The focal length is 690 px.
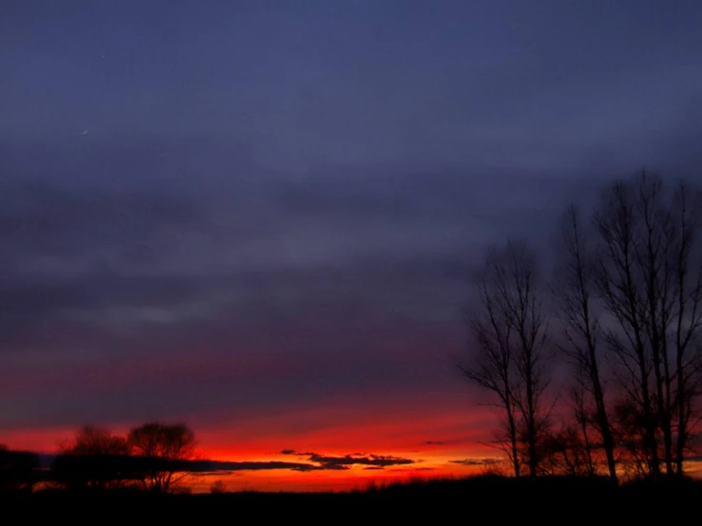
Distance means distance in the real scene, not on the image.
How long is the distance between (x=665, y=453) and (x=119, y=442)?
4503cm

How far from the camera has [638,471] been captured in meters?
28.0

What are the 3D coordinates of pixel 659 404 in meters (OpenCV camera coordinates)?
(11.88, 5.46, 26.50)

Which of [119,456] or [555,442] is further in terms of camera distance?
[119,456]

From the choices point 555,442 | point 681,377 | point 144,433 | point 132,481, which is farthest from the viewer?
point 144,433

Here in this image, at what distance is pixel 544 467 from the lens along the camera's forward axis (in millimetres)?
32312

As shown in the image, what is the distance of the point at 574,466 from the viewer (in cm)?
3203

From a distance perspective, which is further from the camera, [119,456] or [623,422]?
[119,456]

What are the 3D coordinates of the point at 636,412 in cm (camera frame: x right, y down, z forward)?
(1159, 606, 2791)

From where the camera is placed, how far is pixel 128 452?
55625 millimetres

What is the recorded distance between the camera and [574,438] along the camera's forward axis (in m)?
34.0

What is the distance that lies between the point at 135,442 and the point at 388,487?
114ft

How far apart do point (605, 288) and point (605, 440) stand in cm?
680

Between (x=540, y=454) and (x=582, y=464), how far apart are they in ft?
6.36

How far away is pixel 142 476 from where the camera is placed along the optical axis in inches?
1944

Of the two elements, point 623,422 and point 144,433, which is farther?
point 144,433

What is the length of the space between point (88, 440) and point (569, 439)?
141 feet

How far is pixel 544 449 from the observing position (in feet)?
106

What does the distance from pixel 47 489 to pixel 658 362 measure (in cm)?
2572

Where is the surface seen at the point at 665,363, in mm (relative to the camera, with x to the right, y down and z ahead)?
(12291, 3918, 26922)

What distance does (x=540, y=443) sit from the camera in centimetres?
3219

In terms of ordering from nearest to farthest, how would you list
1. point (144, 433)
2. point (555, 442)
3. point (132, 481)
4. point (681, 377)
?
point (681, 377)
point (555, 442)
point (132, 481)
point (144, 433)

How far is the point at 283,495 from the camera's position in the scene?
1029 inches
